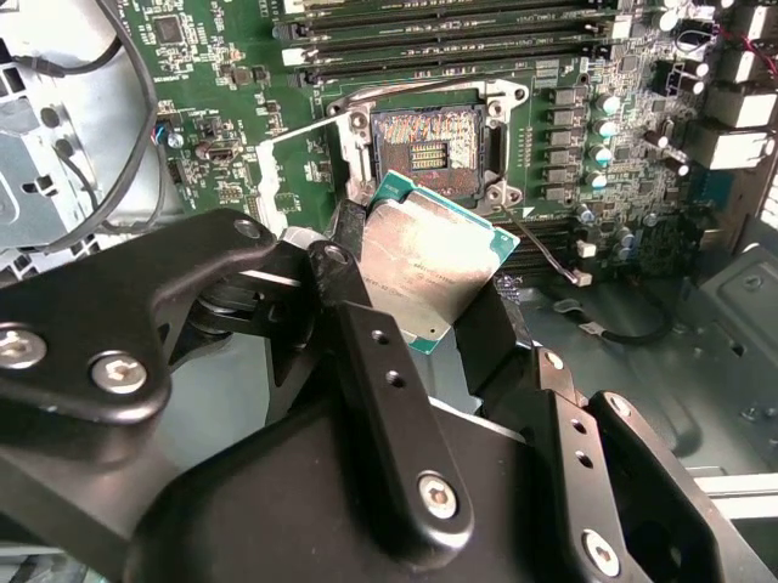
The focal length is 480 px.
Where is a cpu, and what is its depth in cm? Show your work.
Position in the image: (432, 260)
Edge pixels: (369, 214), (473, 298)
Size in pixels = sqrt((473 - 369)^2 + (298 - 214)^2) = 134 px
Real size: about 4.1 cm
Depth = focal length * real size / size in pixels = 480 * 4.1 / 134 = 14.7 cm
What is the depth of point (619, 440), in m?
0.103
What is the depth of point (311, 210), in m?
0.279
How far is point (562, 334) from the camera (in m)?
0.276
